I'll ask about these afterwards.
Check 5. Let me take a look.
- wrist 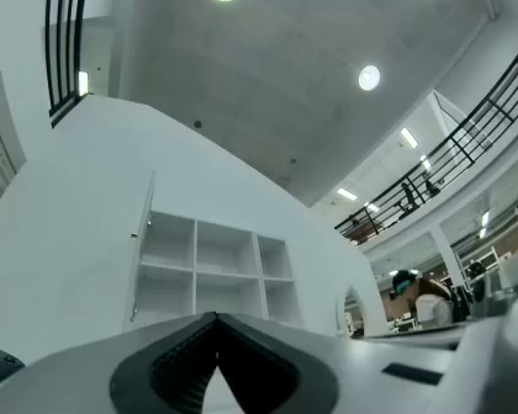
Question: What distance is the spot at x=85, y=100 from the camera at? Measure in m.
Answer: 1.46 m.

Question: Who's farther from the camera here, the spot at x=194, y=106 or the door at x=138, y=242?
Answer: The spot at x=194, y=106.

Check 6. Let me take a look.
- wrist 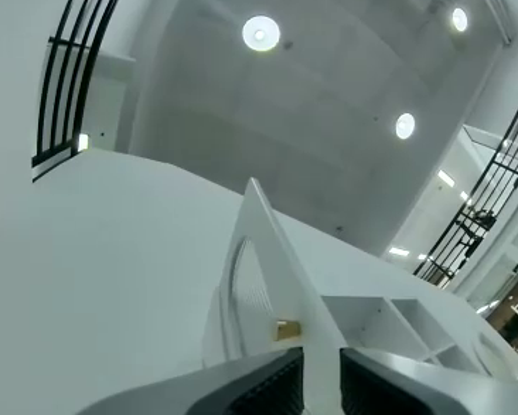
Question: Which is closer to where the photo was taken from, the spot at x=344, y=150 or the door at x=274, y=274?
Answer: The door at x=274, y=274.

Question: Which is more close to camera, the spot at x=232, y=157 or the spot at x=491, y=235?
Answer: The spot at x=491, y=235.

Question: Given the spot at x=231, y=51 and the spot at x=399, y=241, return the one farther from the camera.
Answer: The spot at x=399, y=241.

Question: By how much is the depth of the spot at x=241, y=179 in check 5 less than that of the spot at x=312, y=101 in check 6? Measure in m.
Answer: 2.51 m.

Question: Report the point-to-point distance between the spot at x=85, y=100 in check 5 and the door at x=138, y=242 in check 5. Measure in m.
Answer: 2.37 m.

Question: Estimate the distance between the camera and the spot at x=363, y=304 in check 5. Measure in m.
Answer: 1.85 m.

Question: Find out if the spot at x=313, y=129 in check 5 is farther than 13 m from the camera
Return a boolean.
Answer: False

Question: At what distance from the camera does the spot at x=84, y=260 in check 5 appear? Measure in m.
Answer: 0.72 m.

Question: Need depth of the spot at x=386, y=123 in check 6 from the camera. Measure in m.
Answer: 4.70 m.

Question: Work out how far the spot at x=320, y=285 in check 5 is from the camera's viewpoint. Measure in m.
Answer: 1.70 m.

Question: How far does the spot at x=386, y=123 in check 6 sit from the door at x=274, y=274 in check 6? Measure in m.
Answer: 5.92 m.

